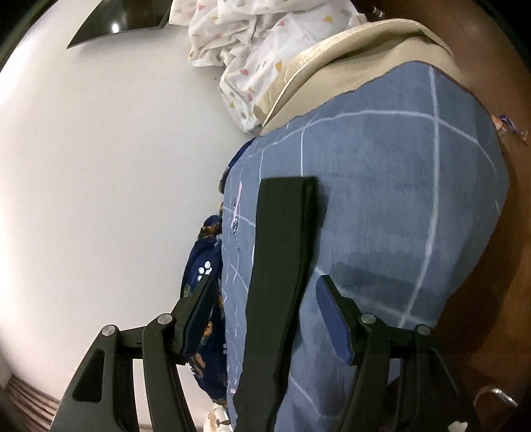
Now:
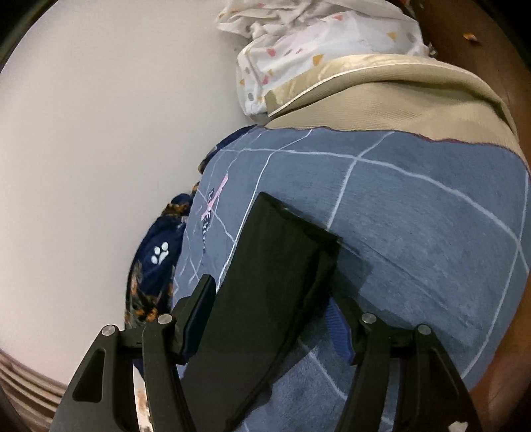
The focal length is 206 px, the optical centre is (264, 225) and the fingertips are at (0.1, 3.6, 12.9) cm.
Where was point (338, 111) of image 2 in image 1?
[304, 100]
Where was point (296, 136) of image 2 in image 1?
[279, 132]
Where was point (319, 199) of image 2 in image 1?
[294, 163]
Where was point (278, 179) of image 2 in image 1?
[271, 164]
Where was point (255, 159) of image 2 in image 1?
[256, 159]
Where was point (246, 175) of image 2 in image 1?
[252, 174]
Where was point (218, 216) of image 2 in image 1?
[242, 216]
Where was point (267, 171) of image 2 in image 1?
[264, 164]
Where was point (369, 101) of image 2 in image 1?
[324, 82]
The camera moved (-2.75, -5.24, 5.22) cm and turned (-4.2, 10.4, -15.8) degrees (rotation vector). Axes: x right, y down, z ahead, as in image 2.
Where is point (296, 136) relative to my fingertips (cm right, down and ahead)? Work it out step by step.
Same point in image 1: (279, 132)
Lens distortion: small
With the camera's turn undone = (279, 132) rotated by (4.2, -10.4, 15.8) degrees = (269, 117)
Shift in x = 269 − 296 = -27 px
Pixels from centre = 269 − 264 = 5 px
Depth = (focal length × move right − pixels from centre × move ahead) ÷ shift = (206 × (-2.75) − 5 × 5.22) ÷ (-27) = (-566.5 − 26.1) ÷ (-27) = -592.6 ÷ (-27) = 21.9 cm
Right of the camera ≈ 3.7 cm
Down from the camera ≈ -10.3 cm
From the fingertips = (right, down, depth) − fingertips = (3.7, -10.3, 21.9) − (0.1, 3.6, 12.9) = (3.6, -13.9, 9.0) cm
Between the fingers? no
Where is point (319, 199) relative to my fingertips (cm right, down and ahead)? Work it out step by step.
Same point in image 1: (294, 163)
Lens distortion: small
With the camera's turn undone = (294, 163) rotated by (4.2, -10.4, 15.8) degrees = (275, 153)
Shift in y = 153 − 199 = -46 px
Pixels from centre = 153 − 225 = -72 px
Depth = (focal length × move down − pixels from centre × move ahead) ÷ shift = (206 × (-5.24) − (-72) × 5.22) ÷ (-46) = (-1079.44 − (-375.84)) ÷ (-46) = -703.6 ÷ (-46) = 15.3 cm
Right of the camera = (x − centre x) × depth ÷ focal length = (319 − 264) × 15.3 ÷ 206 = 4.1 cm
Down from the camera = (y − centre y) × depth ÷ focal length = (199 − 225) × 15.3 ÷ 206 = -1.9 cm
From the fingertips = (right, down, depth) − fingertips = (4.1, -1.9, 15.3) − (0.1, 3.6, 12.9) = (4.0, -5.5, 2.4) cm
Between the fingers? no
